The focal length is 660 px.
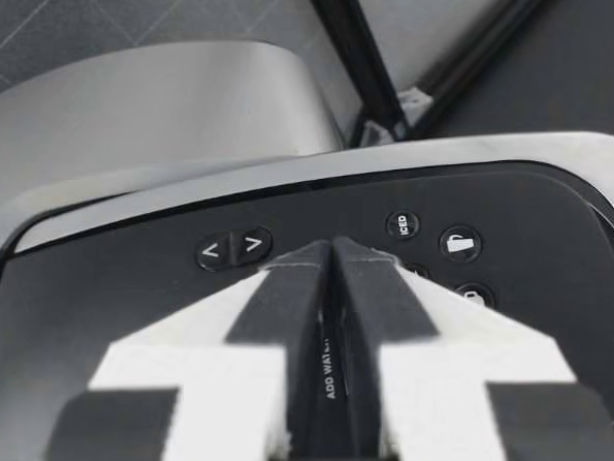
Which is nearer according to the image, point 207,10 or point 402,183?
point 402,183

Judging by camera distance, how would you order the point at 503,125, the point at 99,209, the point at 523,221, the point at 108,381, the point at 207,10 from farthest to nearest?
1. the point at 503,125
2. the point at 207,10
3. the point at 99,209
4. the point at 523,221
5. the point at 108,381

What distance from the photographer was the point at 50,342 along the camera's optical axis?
18.6 cm

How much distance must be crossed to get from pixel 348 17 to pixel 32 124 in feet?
0.66

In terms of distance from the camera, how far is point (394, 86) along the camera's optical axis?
0.46m

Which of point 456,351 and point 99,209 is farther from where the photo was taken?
point 99,209

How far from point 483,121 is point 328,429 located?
1.213 ft

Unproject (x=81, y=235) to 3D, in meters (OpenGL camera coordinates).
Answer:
(-0.067, -0.001, -0.199)

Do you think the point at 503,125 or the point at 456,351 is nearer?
the point at 456,351

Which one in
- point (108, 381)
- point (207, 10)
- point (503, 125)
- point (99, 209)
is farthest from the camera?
point (503, 125)

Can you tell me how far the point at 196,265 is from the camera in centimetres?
18.0

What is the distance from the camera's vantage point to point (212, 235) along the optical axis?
0.18 metres

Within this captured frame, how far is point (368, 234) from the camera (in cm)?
17.1

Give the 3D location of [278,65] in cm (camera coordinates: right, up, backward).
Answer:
(-1.0, 5.8, -23.0)

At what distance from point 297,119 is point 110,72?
6.7cm

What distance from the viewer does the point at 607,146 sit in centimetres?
17.3

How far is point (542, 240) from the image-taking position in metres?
0.16

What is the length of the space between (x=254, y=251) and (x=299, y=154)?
0.04 metres

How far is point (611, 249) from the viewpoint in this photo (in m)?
0.16

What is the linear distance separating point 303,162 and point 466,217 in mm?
48

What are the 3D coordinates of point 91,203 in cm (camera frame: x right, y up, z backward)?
(-6.7, 0.9, -20.8)

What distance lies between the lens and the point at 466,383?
62 millimetres
